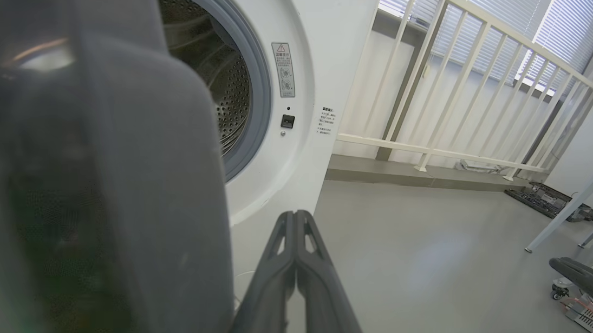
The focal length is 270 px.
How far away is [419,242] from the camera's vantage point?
1.04 metres

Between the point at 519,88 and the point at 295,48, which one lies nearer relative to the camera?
the point at 295,48

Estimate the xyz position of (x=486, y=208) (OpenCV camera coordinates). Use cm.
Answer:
(111.6, 25.2, 152.5)

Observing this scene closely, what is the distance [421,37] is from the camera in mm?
1307

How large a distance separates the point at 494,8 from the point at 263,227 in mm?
1746

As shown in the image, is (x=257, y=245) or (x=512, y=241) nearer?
(x=257, y=245)

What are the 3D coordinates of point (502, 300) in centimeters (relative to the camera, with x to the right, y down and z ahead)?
(66.5, 43.5, 81.8)

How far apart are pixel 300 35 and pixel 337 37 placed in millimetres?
58

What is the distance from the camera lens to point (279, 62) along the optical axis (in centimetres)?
39.9

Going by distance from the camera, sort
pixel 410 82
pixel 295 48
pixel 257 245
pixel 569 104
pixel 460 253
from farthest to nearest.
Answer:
pixel 569 104
pixel 410 82
pixel 460 253
pixel 257 245
pixel 295 48

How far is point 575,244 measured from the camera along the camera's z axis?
4.369 ft

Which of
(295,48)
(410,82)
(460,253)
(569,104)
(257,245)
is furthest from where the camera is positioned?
(569,104)

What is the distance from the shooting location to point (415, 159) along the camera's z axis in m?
1.70

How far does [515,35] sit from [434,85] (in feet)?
1.59

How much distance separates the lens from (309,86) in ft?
1.40

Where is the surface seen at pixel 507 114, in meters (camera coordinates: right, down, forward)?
(1.320, -0.327, 1.619)

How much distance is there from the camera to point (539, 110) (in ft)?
5.50

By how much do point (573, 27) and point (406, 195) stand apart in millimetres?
1635

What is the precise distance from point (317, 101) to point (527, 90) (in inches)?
71.90

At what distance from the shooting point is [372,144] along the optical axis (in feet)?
4.97

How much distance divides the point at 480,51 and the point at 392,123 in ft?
1.91

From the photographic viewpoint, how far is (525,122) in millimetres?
1691

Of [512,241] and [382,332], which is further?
[512,241]
